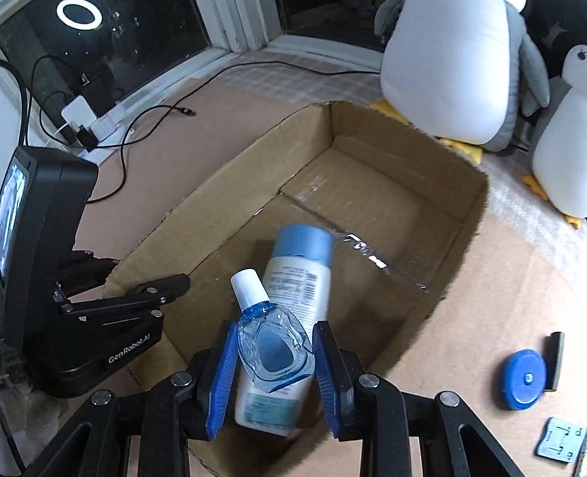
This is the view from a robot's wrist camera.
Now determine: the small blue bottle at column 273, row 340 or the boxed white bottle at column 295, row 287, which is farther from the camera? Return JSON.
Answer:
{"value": "boxed white bottle"}
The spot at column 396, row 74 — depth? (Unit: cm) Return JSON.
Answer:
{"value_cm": 25.2}
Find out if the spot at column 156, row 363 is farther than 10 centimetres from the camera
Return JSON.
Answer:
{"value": true}
